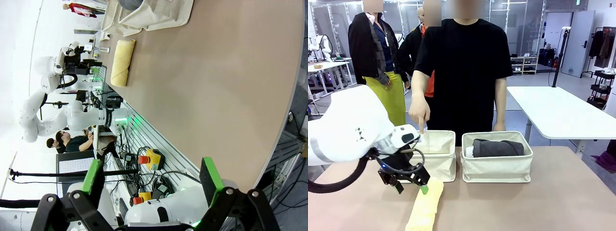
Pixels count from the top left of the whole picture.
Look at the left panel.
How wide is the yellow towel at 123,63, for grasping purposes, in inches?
I'd estimate 3 in.
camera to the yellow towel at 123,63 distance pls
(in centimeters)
I'd estimate 73 cm.
